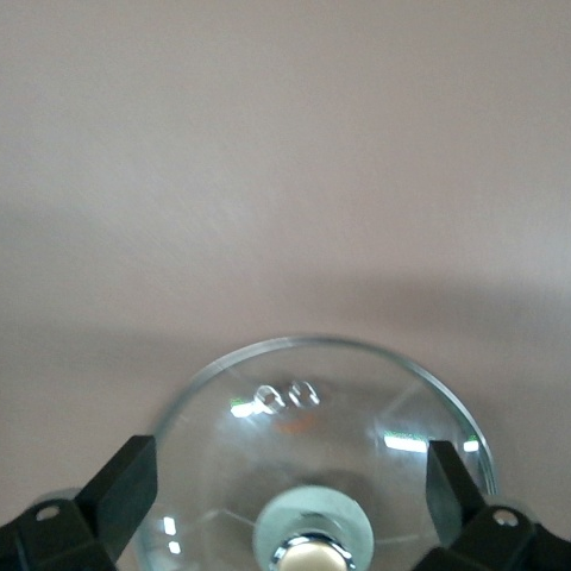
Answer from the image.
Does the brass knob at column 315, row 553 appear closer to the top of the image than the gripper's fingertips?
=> No.
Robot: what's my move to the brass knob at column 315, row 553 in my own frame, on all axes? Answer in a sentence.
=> Seen from the gripper's frame, the fingertips reach the brass knob at column 315, row 553 by moving 0.7 cm right, 8.8 cm down and 7.7 cm forward.
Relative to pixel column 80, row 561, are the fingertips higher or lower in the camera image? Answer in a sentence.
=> The fingertips are higher in the camera image.
